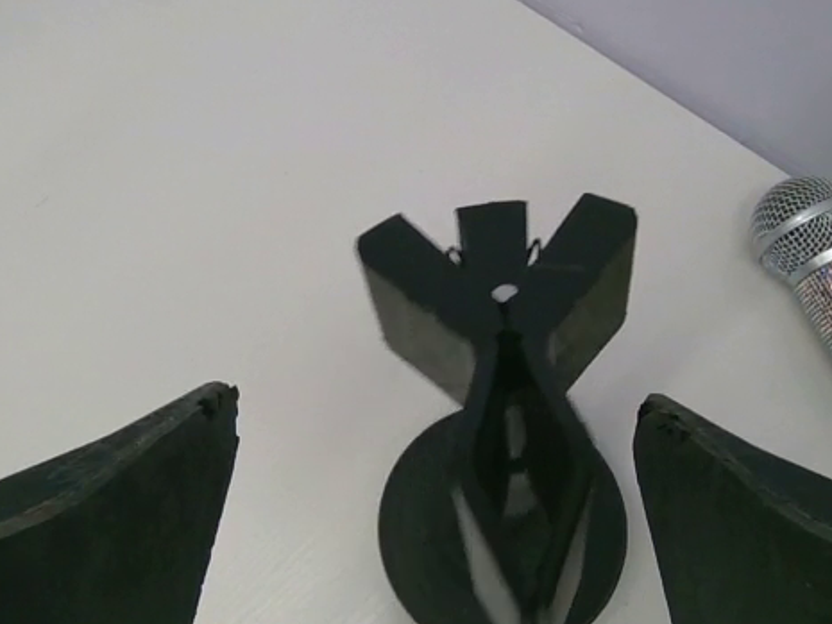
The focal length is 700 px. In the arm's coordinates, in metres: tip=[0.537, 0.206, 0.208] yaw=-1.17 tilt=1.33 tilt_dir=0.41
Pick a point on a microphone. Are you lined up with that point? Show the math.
Microphone: at (809, 222)
Spot straight below the gripper: (431, 405)
Gap right in the image ≈ 0.160 m
Gap up in the image ≈ 0.128 m
Image right, in the arm's axes = (cos(yaw), sin(yaw)) = (cos(-1.17), sin(-1.17)) = (0.390, -0.921)
Image up, in the arm's axes = (-sin(yaw), cos(yaw)) = (0.921, 0.390)
Move = gap right × image right + gap up × image up = 0.160 × (0.390, -0.921) + 0.128 × (0.921, 0.390) = (0.180, -0.097) m
New position = tip + move = (0.537, 0.206) + (0.180, -0.097) = (0.717, 0.109) m
Length of the move = √(0.180² + (-0.097)²) = 0.204 m
Lined up (within 0.02 m)? 0.204 ≥ 0.02, so no
